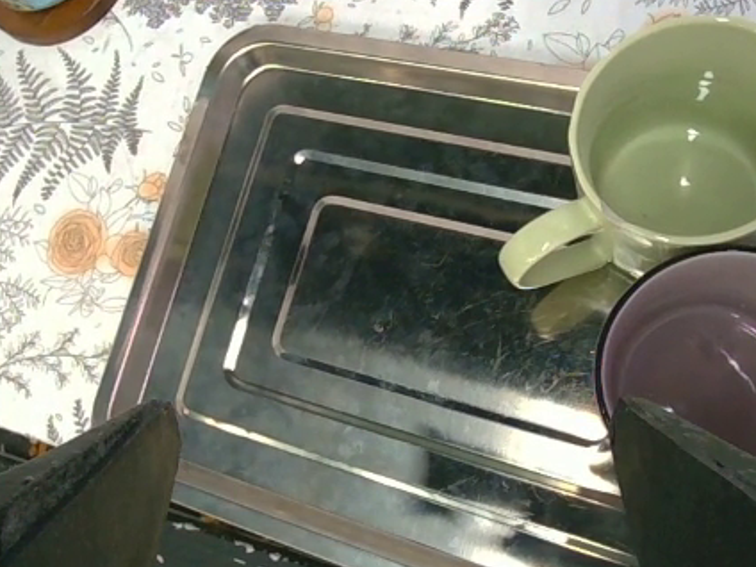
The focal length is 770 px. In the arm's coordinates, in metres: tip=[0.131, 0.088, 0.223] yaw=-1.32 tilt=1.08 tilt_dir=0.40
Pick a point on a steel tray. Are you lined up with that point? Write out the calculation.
Steel tray: at (348, 298)
Going straight down, the gripper lands at: (528, 448)
Error right in the picture ≈ -0.089 m
Error up in the picture ≈ 0.076 m
Picture right, in the arm's axes = (cos(yaw), sin(yaw)) = (cos(-1.32), sin(-1.32)) = (0.248, -0.969)
Picture up, in the arm's axes = (-sin(yaw), cos(yaw)) = (0.969, 0.248)
Move = error right × picture right + error up × picture up = -0.089 × (0.248, -0.969) + 0.076 × (0.969, 0.248) = (0.052, 0.105) m
New position = tip + move = (0.131, 0.088) + (0.052, 0.105) = (0.183, 0.193) m
Distance to move = √(0.052² + 0.105²) = 0.117 m
Lined up (within 0.02 m)? 0.117 ≥ 0.02, so no
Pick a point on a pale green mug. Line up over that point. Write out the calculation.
Pale green mug: at (699, 139)
Going straight down, the gripper lands at: (528, 448)
Error right in the picture ≈ 0.084 m
Error up in the picture ≈ 0.138 m
Picture right, in the arm's axes = (cos(yaw), sin(yaw)) = (cos(-1.32), sin(-1.32)) = (0.248, -0.969)
Picture up, in the arm's axes = (-sin(yaw), cos(yaw)) = (0.969, 0.248)
Move = error right × picture right + error up × picture up = 0.084 × (0.248, -0.969) + 0.138 × (0.969, 0.248) = (0.155, -0.047) m
New position = tip + move = (0.131, 0.088) + (0.155, -0.047) = (0.286, 0.041) m
Distance to move = √(0.155² + (-0.047)²) = 0.162 m
Lined up before moving (within 0.02 m)? 0.162 ≥ 0.02, so no
